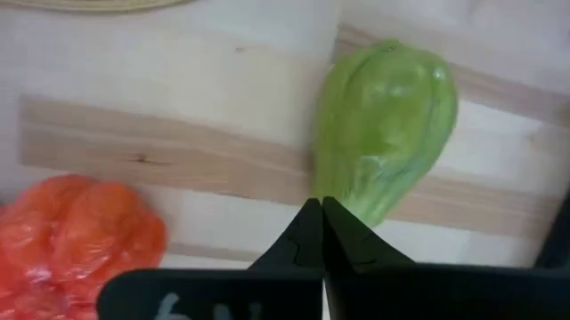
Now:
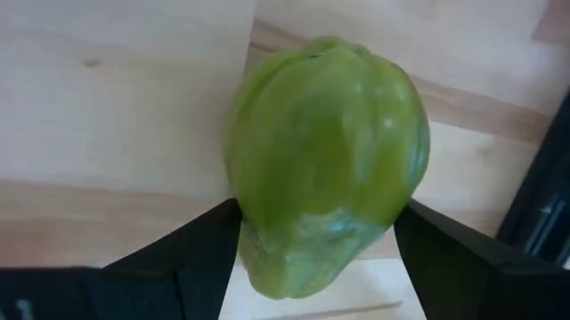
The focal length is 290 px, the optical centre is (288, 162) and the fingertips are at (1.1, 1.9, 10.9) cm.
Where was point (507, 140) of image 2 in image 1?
[554, 127]
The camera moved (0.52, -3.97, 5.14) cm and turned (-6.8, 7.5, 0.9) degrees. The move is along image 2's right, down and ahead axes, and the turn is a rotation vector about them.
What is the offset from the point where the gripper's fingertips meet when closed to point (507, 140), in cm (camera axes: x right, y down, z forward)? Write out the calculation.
In image 1: (554, 127)
Lens distortion: small
Without the rotation = (554, 127) rotated by (6.8, -7.5, -0.9) degrees = (495, 93)
Disparity in y = 93 − 140 = -47 px
Pixels from centre = 93 − 162 = -69 px
Depth = (focal length × move down − pixels from centre × move ahead) / disparity = (290 × (-3.97) − (-69) × 5.14) / (-47) = (-1151.3 − (-354.66)) / (-47) = -796.64 / (-47) = 16.9 cm
Right of the camera = (x − centre x) × depth / focal length = (507 − 288) × 16.9 / 290 = 12.8 cm
Down from the camera = (y − centre y) × depth / focal length = (140 − 162) × 16.9 / 290 = -1.3 cm
Offset = (right, down, depth) − fingertips = (12.8, -1.3, 16.9) − (1.1, 1.9, 10.9) = (11.7, -3.2, 6.0) cm
If I closed now, would that point be between the fingertips? no
